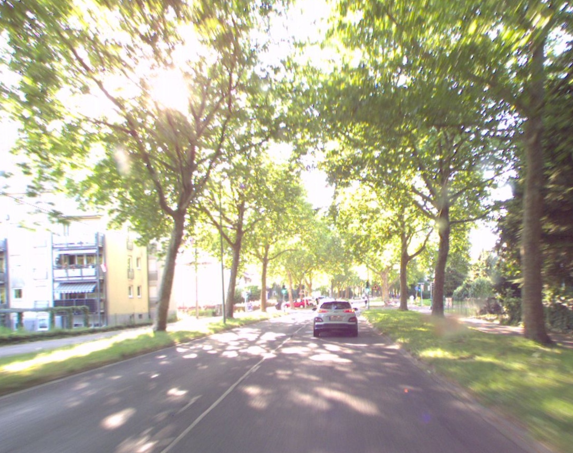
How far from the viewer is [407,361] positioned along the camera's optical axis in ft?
38.0

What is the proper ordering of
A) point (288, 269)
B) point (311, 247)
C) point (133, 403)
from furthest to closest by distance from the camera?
point (288, 269) → point (311, 247) → point (133, 403)

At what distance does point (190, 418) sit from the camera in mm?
6516

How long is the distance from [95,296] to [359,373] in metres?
38.9

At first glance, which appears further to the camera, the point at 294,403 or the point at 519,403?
the point at 294,403

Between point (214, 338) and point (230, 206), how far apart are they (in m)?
18.3

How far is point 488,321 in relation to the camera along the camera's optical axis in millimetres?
32489

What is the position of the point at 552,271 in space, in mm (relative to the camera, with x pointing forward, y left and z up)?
(15784, -8616, -1428)

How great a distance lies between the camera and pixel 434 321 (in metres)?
25.8

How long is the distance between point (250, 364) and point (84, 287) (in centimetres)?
3477

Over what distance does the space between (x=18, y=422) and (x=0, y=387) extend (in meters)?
2.63

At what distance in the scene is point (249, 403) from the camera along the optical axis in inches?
284

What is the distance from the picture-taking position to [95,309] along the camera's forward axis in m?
42.2

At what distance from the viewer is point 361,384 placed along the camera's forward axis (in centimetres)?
867

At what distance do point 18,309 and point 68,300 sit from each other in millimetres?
3858

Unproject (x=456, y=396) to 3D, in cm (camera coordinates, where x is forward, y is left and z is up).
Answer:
(732, -260, -254)

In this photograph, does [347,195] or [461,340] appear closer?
[461,340]

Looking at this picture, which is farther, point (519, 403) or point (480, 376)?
point (480, 376)

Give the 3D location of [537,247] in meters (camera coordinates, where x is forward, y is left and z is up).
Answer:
(13.66, -6.96, -0.57)

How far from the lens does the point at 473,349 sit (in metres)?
11.9

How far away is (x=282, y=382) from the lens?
903 cm

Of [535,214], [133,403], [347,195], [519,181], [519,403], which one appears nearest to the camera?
[519,403]

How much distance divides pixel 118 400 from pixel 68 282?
38794 mm
